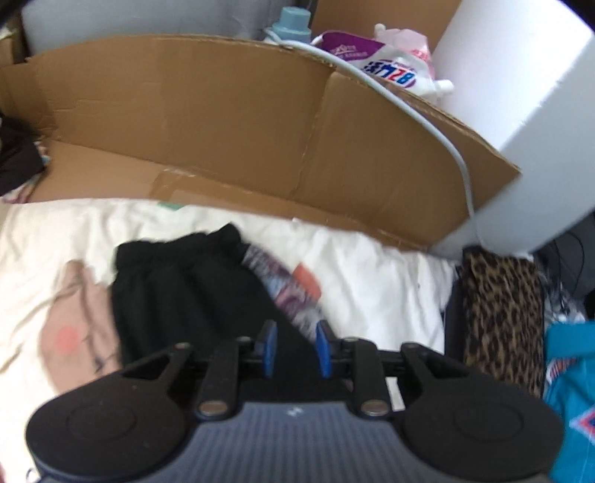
Tell me the distance from the viewpoint to the patterned cloth at (x=283, y=294). Use centimeters. Format: JSON
Answer:
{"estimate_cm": 26}
camera to point (x=104, y=181) distance pls
Use centimeters. Format: JSON
Answer:
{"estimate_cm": 30}
What's the camera's distance to the black garment at (x=179, y=297) (centimeters)? Format: JSON
Answer:
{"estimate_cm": 23}
how far away is point (x=295, y=371) from the camera in this shot
Use centimeters. Format: JSON
Answer:
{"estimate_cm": 22}
Let me check the distance from the patterned cloth at (x=283, y=294) to the black garment at (x=179, y=297). Use centimeters. Format: JSON
Answer:
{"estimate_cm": 10}
